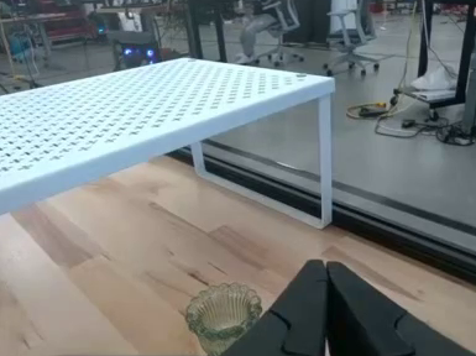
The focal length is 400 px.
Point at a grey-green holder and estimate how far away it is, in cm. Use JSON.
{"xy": [221, 317], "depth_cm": 21.5}
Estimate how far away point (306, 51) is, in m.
5.396
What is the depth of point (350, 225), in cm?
41.8
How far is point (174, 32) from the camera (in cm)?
443.8
